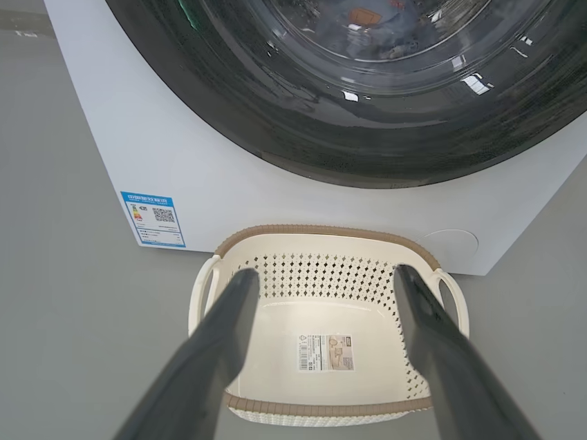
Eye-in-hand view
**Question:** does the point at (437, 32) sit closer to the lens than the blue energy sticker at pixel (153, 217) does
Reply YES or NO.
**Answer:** YES.

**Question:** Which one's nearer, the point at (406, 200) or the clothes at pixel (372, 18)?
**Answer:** The clothes at pixel (372, 18).

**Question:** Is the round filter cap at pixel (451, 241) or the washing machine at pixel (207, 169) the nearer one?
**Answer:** The washing machine.

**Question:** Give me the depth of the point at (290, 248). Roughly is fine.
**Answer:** 451 mm.

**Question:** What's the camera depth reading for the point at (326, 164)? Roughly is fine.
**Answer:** 353 mm.

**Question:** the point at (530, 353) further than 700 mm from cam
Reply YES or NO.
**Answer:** NO.

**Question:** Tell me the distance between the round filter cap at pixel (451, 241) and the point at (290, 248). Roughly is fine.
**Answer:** 243 mm.

